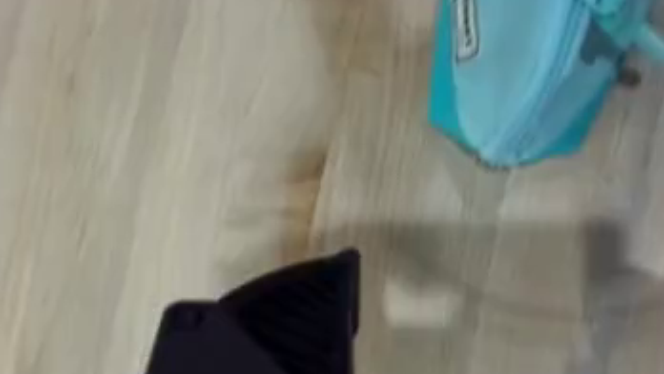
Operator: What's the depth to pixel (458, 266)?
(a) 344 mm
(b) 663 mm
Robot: (a) 344 mm
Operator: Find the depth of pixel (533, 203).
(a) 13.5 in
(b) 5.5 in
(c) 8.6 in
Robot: (a) 13.5 in
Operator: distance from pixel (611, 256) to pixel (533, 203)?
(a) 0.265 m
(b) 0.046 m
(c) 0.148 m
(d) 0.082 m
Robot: (b) 0.046 m
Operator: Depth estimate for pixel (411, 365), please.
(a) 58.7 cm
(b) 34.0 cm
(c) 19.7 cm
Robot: (b) 34.0 cm
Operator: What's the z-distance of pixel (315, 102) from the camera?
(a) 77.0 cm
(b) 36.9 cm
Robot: (b) 36.9 cm
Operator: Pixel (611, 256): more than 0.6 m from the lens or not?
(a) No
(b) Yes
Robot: (a) No
